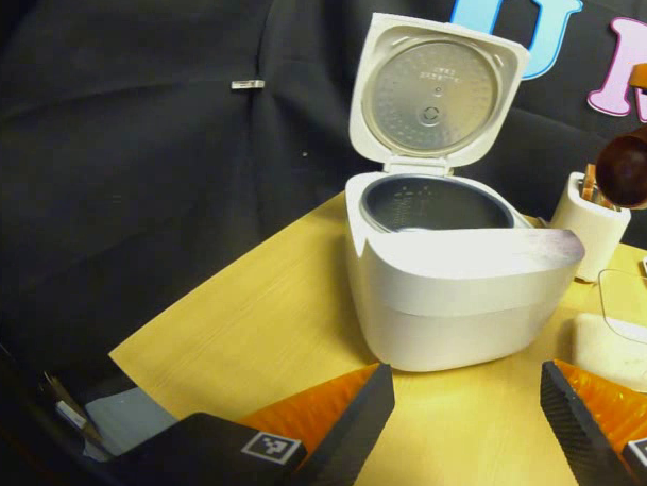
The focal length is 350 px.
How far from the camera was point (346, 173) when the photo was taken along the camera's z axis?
3.106 ft

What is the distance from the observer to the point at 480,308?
0.889ft

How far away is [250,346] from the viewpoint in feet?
1.35

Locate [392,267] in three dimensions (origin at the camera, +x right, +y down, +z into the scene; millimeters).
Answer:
(54, 22, 263)

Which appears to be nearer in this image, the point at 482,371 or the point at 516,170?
the point at 482,371

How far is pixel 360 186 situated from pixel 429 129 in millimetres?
146

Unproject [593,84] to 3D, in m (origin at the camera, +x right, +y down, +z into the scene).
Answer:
(0.578, -0.421, 0.508)

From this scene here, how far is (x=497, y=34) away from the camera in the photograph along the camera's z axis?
580 mm

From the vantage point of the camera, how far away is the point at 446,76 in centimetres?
39.7

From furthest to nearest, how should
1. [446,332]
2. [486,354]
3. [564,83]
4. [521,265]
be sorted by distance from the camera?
[564,83] → [486,354] → [446,332] → [521,265]

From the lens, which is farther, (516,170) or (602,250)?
(516,170)

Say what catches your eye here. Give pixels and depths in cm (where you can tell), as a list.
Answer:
- chopstick holder (591, 227): 41.9 cm
- rice cooker (450, 284): 25.3 cm
- desk (259, 327): 43.7 cm
- wooden spoon (633, 164)

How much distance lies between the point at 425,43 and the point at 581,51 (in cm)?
49.6

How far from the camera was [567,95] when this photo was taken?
55.7cm

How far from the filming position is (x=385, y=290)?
0.28 meters

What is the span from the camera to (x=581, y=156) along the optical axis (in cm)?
60.4

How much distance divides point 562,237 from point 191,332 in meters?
0.47

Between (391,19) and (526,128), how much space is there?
0.51 m
